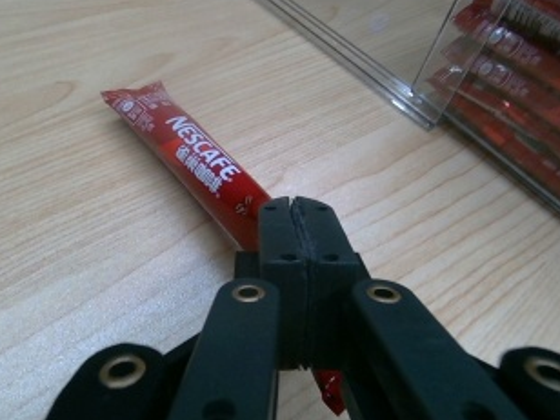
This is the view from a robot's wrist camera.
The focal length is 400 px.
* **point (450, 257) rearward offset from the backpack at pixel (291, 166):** not in frame
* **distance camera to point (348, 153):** 17.2 centimeters
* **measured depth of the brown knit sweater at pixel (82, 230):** not in frame
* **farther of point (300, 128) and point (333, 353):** point (300, 128)
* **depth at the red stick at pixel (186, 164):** 12.2 centimeters
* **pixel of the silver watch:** not in view
